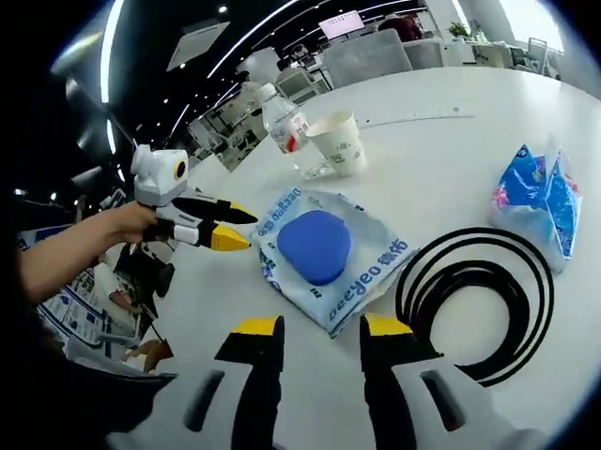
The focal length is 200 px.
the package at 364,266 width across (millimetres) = 128
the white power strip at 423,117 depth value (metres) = 0.312
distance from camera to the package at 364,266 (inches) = 7.1
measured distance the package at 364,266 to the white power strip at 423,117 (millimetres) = 334
